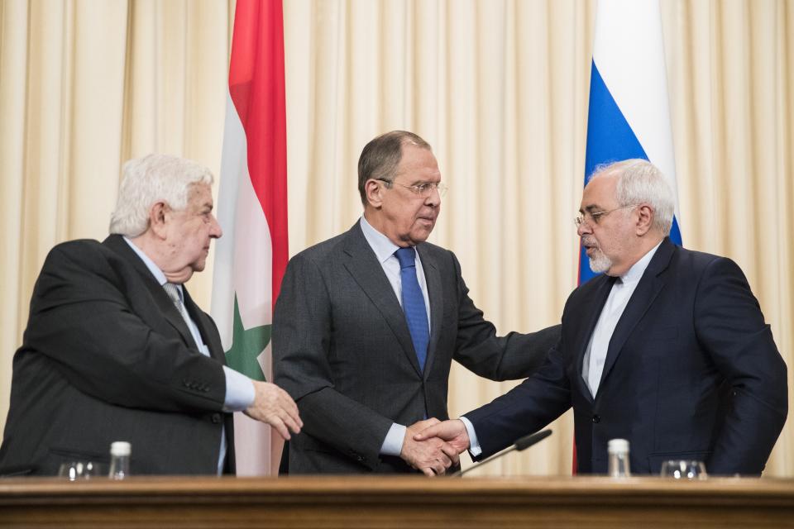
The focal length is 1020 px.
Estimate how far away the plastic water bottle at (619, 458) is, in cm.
230.1
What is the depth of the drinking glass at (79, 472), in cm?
222.5
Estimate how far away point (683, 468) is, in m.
2.254
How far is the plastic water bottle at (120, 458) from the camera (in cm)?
223.6
